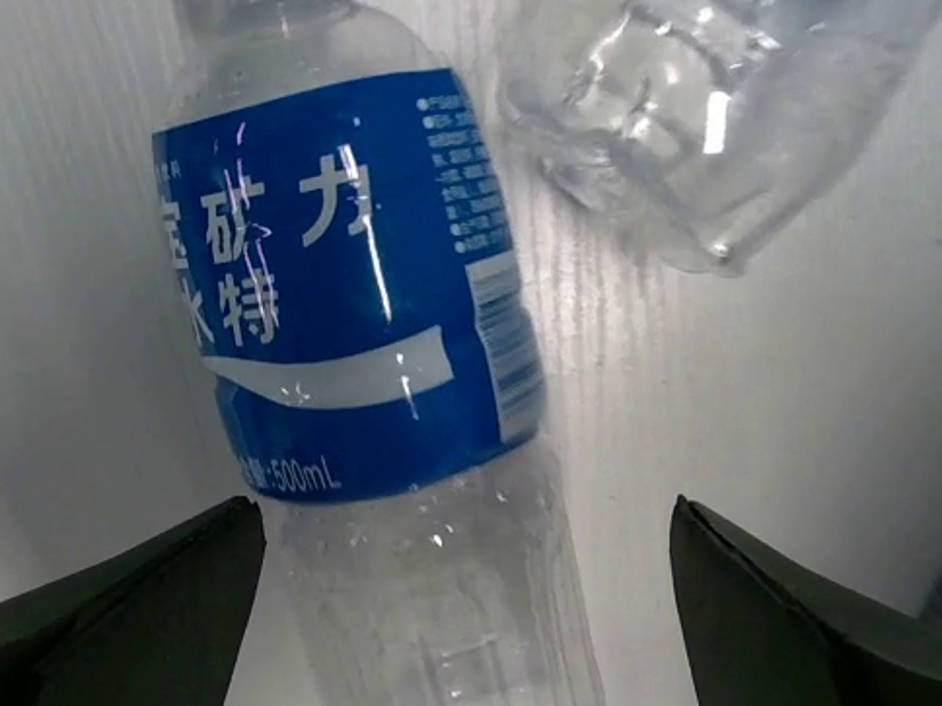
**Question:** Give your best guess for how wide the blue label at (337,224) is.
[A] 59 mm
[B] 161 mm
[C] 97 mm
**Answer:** A

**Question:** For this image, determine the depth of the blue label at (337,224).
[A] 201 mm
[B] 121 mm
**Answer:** B

